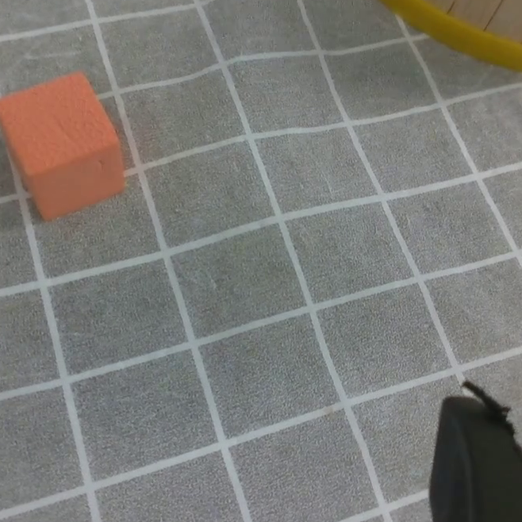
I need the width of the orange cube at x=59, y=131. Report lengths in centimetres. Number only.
3.7
